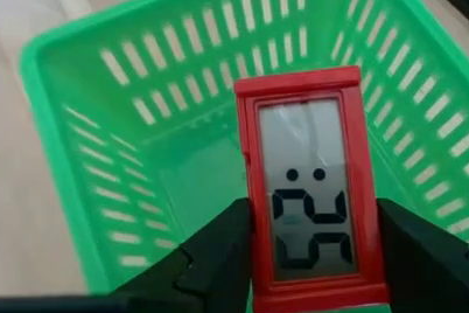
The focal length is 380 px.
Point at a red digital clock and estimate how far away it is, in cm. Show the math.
Location: (319, 272)
Edges: (293, 74), (321, 310)
Size in the image = sqrt((321 - 293)^2 + (310 - 74)^2) = 238 px
Real size ≈ 6.0 cm
Depth = focal length * real size / size in the image = 380 * 6.0 / 238 = 9.6 cm
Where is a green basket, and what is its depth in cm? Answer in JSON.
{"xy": [305, 7], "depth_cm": 14.0}
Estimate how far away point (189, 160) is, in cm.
15.4
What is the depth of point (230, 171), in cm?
15.3
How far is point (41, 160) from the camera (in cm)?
15.6
